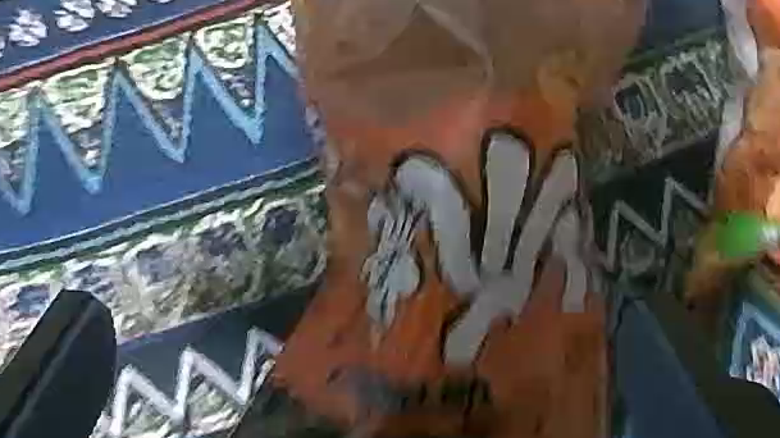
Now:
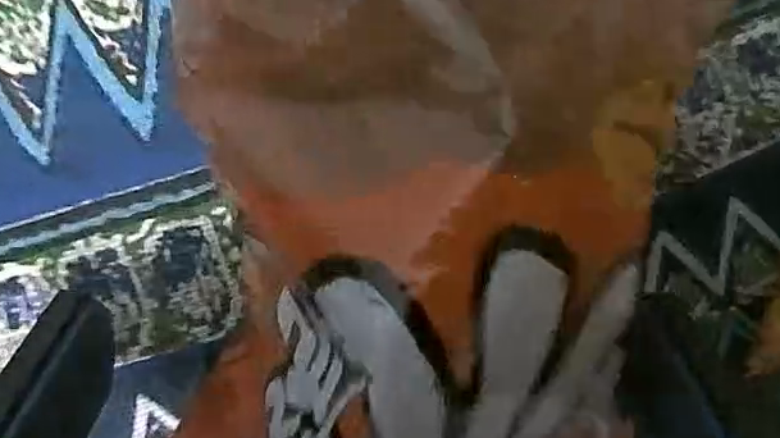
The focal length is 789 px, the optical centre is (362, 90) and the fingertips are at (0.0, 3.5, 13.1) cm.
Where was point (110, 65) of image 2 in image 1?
[230, 93]
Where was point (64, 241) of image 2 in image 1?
[196, 216]
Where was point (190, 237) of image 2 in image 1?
[288, 212]
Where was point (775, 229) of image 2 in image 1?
[700, 198]
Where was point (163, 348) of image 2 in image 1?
[268, 292]
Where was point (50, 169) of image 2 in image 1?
[184, 166]
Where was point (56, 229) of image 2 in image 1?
[191, 208]
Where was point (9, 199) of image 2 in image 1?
[152, 188]
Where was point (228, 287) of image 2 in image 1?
[316, 246]
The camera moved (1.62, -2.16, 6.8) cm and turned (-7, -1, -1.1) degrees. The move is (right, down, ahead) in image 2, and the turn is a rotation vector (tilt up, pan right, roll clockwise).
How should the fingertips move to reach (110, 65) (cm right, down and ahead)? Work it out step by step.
Same point in image 1: (230, 93)
Lens distortion: small
Corrected for the turn = (230, 93) rotated by (7, 1, 1.1) degrees = (244, -6)
Shift in x = 244 - 110 = 134 px
Pixels from centre = 244 - 362 = -118 px
Depth = (focal length * move right - pixels from centre * move ahead) / shift = (789 * 1.62 - (-118) * 6.8) / 134 = (1278.18 - (-802.4)) / 134 = 2080.58 / 134 = 15.5 cm
Right of the camera = (x - centre x) * depth / focal length = (110 - 362) * 15.5 / 789 = -5.0 cm
Down from the camera = (y - centre y) * depth / focal length = (65 - 90) * 15.5 / 789 = -0.5 cm
From the fingertips = (right, down, depth) - fingertips = (-5.0, -0.5, 15.5) - (0.0, 3.5, 13.1) = (-5.0, -4.0, 2.4) cm
Between the fingers? no
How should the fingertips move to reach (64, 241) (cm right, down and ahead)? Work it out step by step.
Same point in image 1: (196, 216)
Lens distortion: too large to triangulate
Estimated depth: about 14.3 cm
Right of the camera: about -5.8 cm
Down from the camera: about 2.9 cm
From the fingertips = (right, down, depth) - fingertips = (-5.8, 2.9, 14.3) - (0.0, 3.5, 13.1) = (-5.8, -0.6, 1.2) cm
Between the fingers? no
